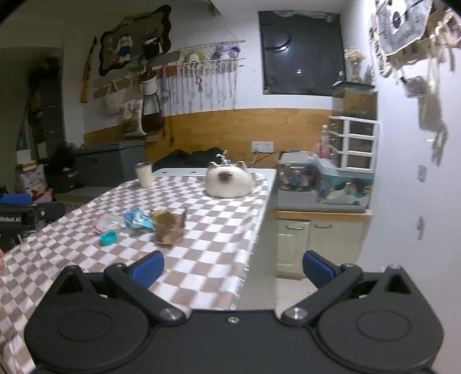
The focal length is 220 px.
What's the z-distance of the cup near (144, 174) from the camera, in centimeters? 90.4 cm
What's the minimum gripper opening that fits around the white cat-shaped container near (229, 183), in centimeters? 11.7 cm
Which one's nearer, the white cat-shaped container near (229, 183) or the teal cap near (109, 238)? the teal cap
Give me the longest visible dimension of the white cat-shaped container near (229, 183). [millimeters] 173 mm
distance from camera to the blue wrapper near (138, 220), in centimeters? 53.5 cm
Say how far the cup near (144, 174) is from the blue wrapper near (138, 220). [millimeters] 433 mm
